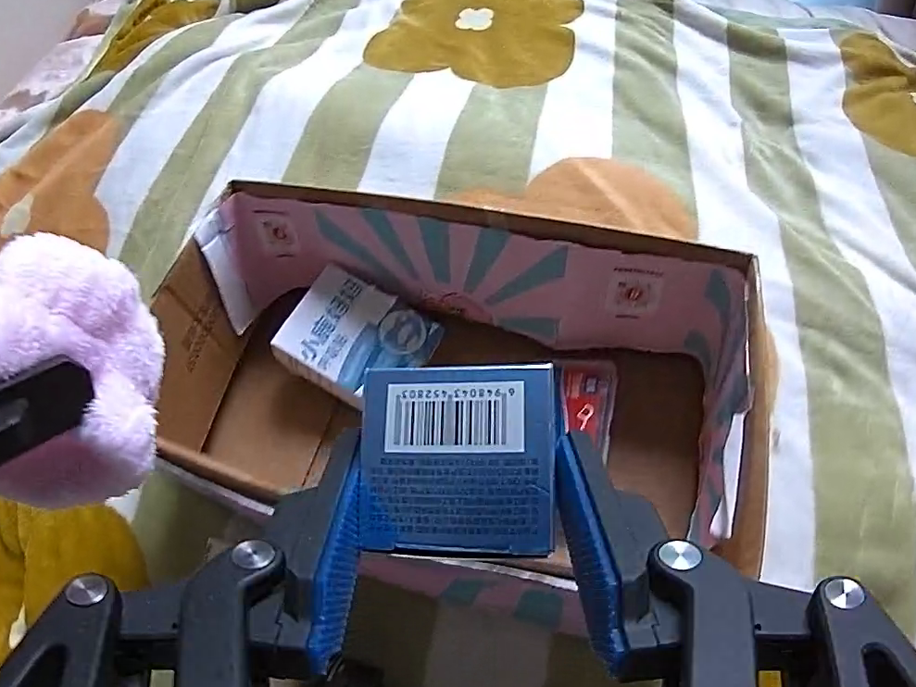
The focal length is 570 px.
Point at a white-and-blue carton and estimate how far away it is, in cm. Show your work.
Pixel: (350, 339)
Edges: (325, 389), (385, 293)
Apparent span = √((385 - 325)² + (389 - 293)²) = 113 px
True span ≈ 6.9 cm
Depth = focal length × true span / apparent span = 570 × 6.9 / 113 = 34.8 cm
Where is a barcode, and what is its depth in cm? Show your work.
Pixel: (456, 418)
Edges: (386, 417), (523, 417)
Apparent span = 523 - 386 = 137 px
True span ≈ 2.6 cm
Depth = focal length × true span / apparent span = 570 × 2.6 / 137 = 10.8 cm
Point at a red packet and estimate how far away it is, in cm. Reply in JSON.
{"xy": [591, 404], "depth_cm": 30.3}
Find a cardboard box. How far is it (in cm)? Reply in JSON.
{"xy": [739, 320], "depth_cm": 26.3}
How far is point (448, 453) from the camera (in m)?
0.10
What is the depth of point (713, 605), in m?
0.06
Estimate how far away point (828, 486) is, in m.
0.26
